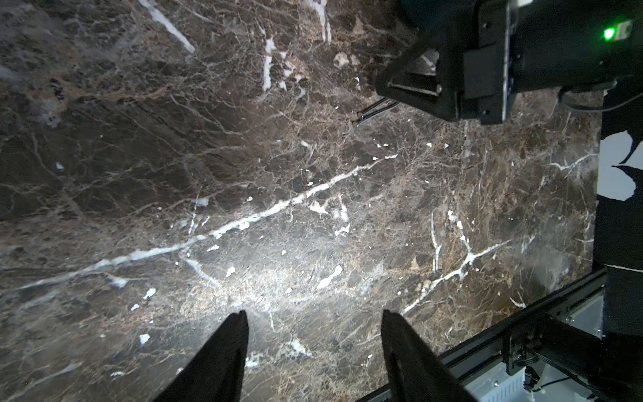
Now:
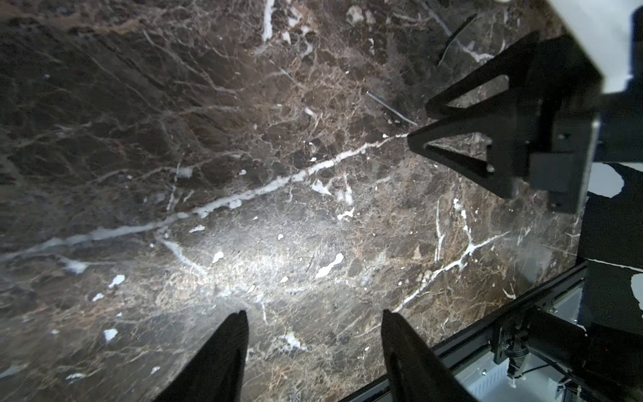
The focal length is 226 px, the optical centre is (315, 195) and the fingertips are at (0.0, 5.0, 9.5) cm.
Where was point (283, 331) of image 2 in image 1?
[289, 338]
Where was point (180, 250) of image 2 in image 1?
[199, 266]
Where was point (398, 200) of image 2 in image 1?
[391, 215]
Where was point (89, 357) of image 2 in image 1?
[127, 358]
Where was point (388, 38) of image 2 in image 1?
[372, 75]
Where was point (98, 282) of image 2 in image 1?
[135, 294]
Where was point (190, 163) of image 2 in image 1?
[206, 194]
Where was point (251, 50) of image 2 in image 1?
[253, 99]
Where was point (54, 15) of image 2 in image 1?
[107, 92]
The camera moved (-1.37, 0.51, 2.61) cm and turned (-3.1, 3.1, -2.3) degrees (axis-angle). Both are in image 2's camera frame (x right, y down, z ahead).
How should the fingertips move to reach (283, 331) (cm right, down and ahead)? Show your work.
Match in image 1: (289, 338)
Lens distortion: small
Corrected for the turn = (289, 338) rotated by (3.1, -3.1, 2.3) degrees = (272, 321)
Shift in x = 272 - 283 = -11 px
Pixels from centre = 272 - 315 = -43 px
Depth = (focal length · move right - pixels from centre · move ahead) / shift = (226 · (-1.37) - (-43) · 2.61) / (-11) = (-309.62 - (-112.23)) / (-11) = -197.39 / (-11) = 17.9 cm
Right of the camera ≈ -2.6 cm
Down from the camera ≈ 10.0 cm
Offset = (right, down, depth) - fingertips = (-2.6, 10.0, 17.9) - (0.0, 5.0, 9.5) = (-2.6, 5.0, 8.4) cm
If I closed now, would that point be between the fingertips? no
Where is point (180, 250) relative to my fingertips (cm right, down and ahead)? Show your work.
Match in image 1: (199, 266)
Lens distortion: small
Corrected for the turn = (199, 266) rotated by (3.1, -3.1, 2.3) degrees = (182, 250)
Shift in x = 182 - 180 = 2 px, too small to triangulate
Depth by eye ≈ 14.5 cm
Right of the camera ≈ -8.7 cm
Down from the camera ≈ 3.3 cm
Offset = (right, down, depth) - fingertips = (-8.7, 3.3, 14.5) - (0.0, 5.0, 9.5) = (-8.7, -1.7, 5.0) cm
If I closed now, would that point be between the fingertips? no
